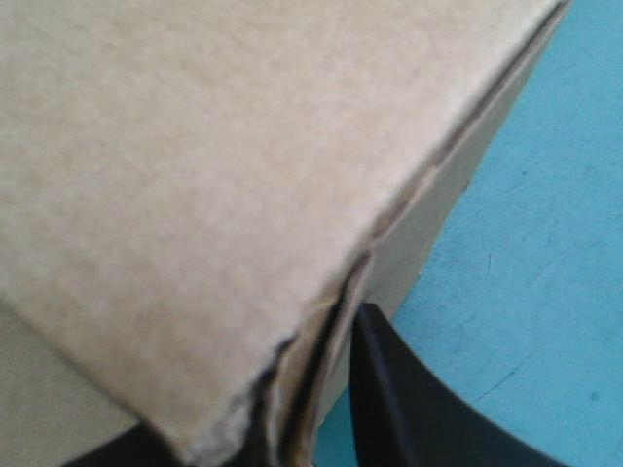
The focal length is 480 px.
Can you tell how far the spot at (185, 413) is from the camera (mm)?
Relative to the camera, the spot at (185, 413) sits at a depth of 71 mm.

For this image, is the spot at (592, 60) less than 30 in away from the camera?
Yes

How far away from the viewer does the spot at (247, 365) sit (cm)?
From the viewpoint of this photo, the spot at (247, 365) is 7.7 cm away.

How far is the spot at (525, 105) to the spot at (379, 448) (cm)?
Going straight from the spot at (525, 105) to the spot at (379, 448) covers 25.5 cm.

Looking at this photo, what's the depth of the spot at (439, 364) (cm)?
Relative to the camera, the spot at (439, 364) sits at a depth of 24.0 cm.

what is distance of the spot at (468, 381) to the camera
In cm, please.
Relative to the camera, the spot at (468, 381) sits at a depth of 23.7 cm.

